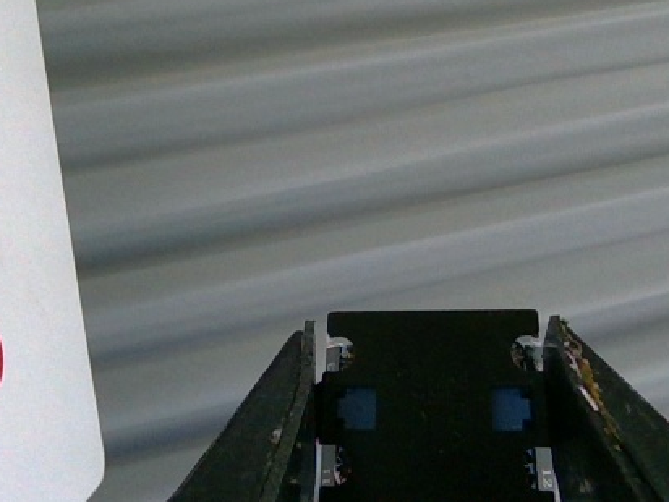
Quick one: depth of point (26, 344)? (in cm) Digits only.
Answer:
53
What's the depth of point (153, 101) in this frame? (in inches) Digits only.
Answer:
34
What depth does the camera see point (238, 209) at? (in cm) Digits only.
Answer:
87
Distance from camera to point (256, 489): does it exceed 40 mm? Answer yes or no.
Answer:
Yes
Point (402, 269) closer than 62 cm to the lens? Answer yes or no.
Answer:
No
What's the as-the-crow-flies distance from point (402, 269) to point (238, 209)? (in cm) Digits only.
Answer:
24
